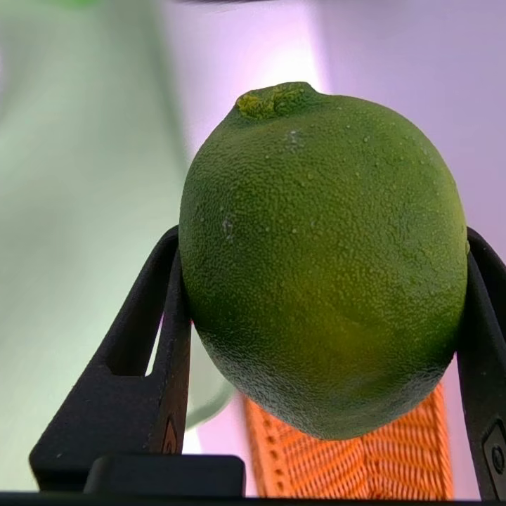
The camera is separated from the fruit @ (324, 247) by 8.4 centimeters.
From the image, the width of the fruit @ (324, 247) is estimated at 6.1 centimeters.
